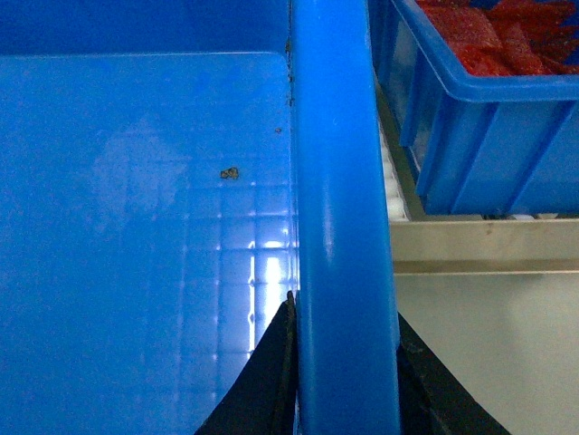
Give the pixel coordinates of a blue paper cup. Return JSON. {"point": null}
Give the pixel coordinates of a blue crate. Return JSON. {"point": [489, 135]}
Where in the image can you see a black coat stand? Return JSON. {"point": null}
